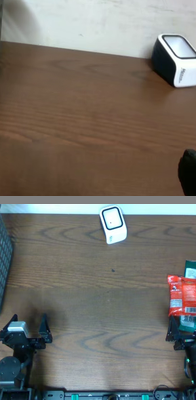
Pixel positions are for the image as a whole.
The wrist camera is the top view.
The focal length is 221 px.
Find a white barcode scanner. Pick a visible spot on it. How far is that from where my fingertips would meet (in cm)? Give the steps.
Where the fingertips would meet: pixel (74, 160), depth ≈ 9.5 cm
White barcode scanner: pixel (178, 59), depth ≈ 48.4 cm
Ahead = object depth − fingertip depth = 48.4 − 9.5 = 38.9 cm
Right of the fingertips ≈ 22.5 cm
Down from the fingertips ≈ -8.4 cm
Total distance = √(ahead² + right² + down²) = √(38.9² + 22.5² + (-8.4)²) = 45.7 cm
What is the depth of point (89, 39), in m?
0.61
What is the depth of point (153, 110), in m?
0.42
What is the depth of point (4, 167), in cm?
27.7
